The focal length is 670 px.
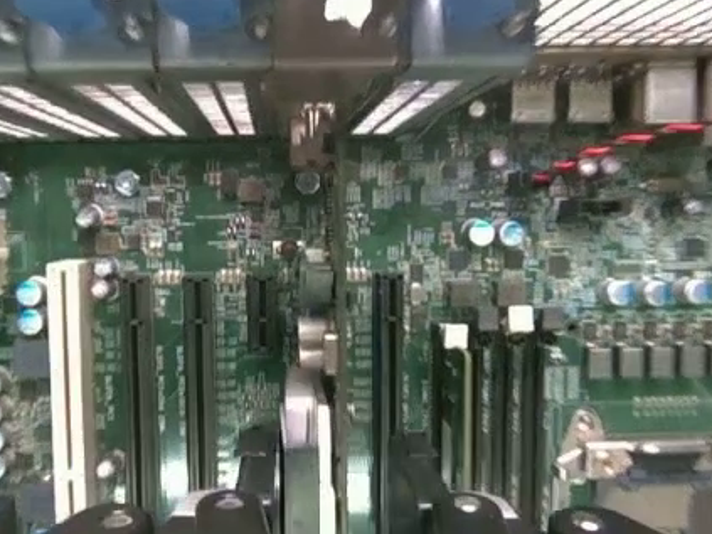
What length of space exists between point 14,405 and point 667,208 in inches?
8.84

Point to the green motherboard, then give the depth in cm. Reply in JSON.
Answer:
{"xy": [260, 275], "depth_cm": 21.3}

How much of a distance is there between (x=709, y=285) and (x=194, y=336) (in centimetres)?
17.1

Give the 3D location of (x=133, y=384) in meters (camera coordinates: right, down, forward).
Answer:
(-0.072, 0.038, 0.210)

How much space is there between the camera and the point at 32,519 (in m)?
0.208

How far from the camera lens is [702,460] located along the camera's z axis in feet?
0.776

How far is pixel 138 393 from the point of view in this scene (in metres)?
0.210

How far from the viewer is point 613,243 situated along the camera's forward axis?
0.228 m

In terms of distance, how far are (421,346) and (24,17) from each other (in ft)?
0.521

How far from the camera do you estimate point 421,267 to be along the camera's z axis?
0.220 meters

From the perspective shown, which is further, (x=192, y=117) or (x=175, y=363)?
(x=175, y=363)

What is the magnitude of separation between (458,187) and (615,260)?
0.190 feet

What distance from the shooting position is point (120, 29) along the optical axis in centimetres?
10.0

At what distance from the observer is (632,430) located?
234mm

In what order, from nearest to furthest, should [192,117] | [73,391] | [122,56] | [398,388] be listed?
[122,56], [192,117], [73,391], [398,388]

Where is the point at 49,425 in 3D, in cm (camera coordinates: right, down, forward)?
(-10.0, 5.2, 20.9)

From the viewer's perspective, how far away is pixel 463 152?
21.9cm

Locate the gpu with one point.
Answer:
[307, 487]

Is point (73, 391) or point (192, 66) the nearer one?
point (192, 66)
